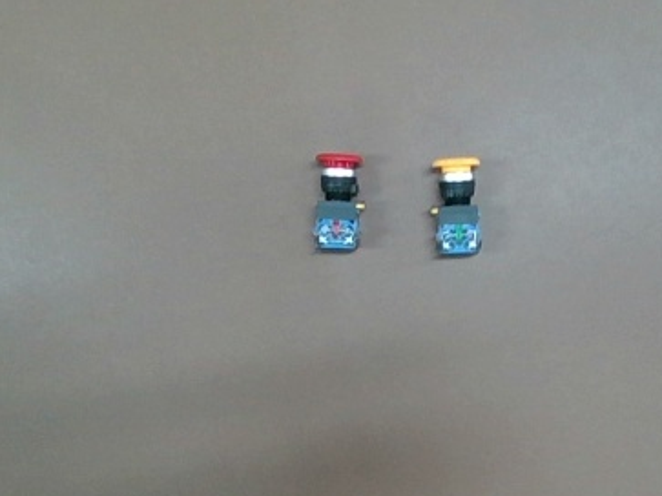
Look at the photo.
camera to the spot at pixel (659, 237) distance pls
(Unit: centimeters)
55.9 cm.
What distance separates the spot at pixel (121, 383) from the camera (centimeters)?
64.3 cm.
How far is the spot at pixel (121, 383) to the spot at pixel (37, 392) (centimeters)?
7.8 cm.
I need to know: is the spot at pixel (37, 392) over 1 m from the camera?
No.
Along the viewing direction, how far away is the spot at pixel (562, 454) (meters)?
0.574 m.
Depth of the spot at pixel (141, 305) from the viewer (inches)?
25.1 in.
